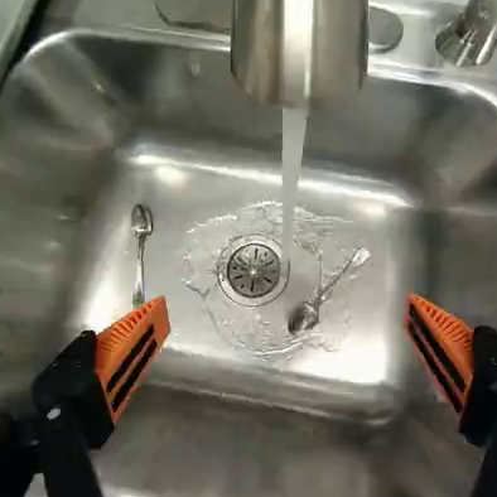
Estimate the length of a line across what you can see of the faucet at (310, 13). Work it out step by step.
Physical size ≈ 4.7 cm
Opposite edges: (232, 13), (367, 13)
Size in the image = 367 − 232 = 135 px
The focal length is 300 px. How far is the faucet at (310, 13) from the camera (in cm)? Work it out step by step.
Depth = focal length × physical size / size in the image = 300 × 4.7 / 135 = 10.4 cm
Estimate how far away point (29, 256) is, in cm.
36.2
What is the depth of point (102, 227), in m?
0.470
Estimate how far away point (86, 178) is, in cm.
42.4
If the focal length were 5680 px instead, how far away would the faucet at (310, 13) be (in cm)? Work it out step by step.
Depth = focal length × physical size / size in the image = 5680 × 4.7 / 135 = 197.7 cm
